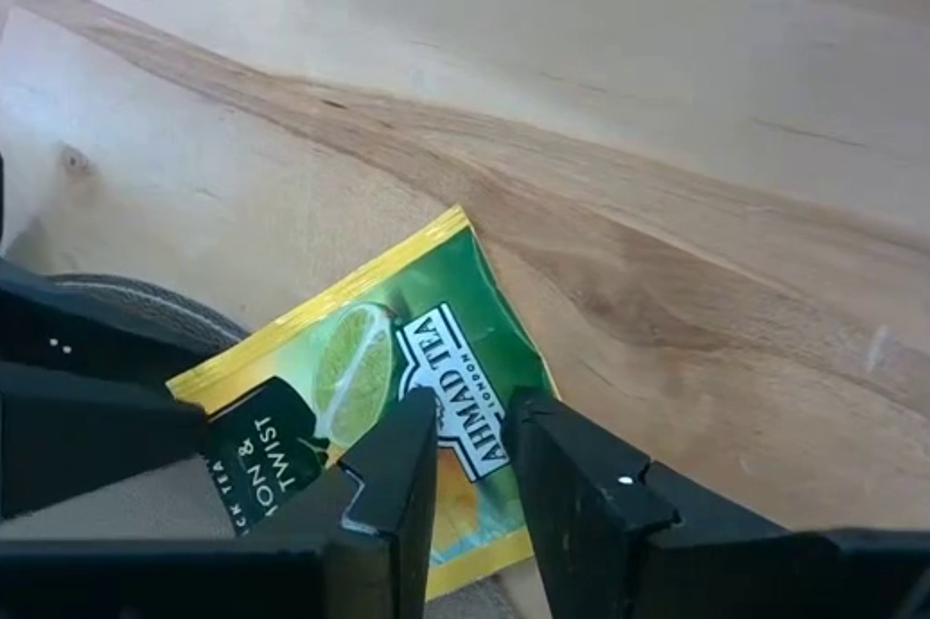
What lateral correction lines the TCP up with the yellow-green tea sachet at column 372, row 388?
a. right by 2.2 centimetres
b. left by 2.2 centimetres
b. left by 2.2 centimetres
Is the yellow-green tea sachet at column 372, row 388 higher or lower than the gripper's aim point in the wrist camera, and by what distance (cm)?
Up by 0.5 centimetres.
